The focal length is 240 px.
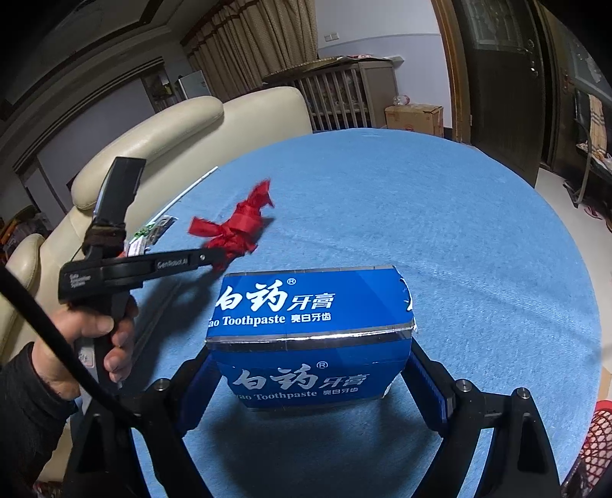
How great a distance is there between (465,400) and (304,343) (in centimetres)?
6.5

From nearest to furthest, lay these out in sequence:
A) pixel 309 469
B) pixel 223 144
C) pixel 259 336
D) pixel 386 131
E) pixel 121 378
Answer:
1. pixel 259 336
2. pixel 309 469
3. pixel 121 378
4. pixel 386 131
5. pixel 223 144

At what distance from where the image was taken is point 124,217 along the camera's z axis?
0.13 metres

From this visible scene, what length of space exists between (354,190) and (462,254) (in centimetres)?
17.8

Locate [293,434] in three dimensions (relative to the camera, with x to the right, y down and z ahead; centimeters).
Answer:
(-1.1, 11.3, 13.2)

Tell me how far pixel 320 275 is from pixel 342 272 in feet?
0.03

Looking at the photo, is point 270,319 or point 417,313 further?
point 417,313

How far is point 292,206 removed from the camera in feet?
1.08

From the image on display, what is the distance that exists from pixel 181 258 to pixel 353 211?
20.5cm

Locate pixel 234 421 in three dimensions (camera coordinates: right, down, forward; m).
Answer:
(-0.057, 0.116, 0.146)

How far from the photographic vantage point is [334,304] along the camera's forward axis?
3.80 inches

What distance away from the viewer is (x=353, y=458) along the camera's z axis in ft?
0.37

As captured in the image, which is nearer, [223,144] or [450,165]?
[450,165]

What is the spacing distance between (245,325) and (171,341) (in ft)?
0.61

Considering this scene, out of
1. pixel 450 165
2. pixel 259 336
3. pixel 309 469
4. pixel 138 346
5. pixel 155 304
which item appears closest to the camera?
pixel 259 336

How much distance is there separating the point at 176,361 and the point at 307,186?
1.007 feet

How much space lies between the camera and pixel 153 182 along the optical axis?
0.52 metres

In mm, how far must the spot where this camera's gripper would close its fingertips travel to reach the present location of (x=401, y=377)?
74

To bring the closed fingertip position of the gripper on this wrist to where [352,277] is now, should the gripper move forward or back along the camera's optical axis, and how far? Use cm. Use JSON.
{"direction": "back", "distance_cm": 2.2}

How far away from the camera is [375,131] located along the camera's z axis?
1.630 ft

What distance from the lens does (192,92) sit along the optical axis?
9.312ft

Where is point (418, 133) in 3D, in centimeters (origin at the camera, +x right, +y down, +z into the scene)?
(25.5, -31.8, 44.0)

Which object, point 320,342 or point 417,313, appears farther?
point 417,313

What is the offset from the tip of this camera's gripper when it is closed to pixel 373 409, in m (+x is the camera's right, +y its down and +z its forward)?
(0.041, 0.056, 0.002)

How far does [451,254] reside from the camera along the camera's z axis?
0.649ft

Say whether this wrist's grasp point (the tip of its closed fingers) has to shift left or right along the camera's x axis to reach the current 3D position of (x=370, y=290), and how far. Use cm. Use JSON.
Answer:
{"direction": "right", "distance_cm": 2.6}

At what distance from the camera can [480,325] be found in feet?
0.47
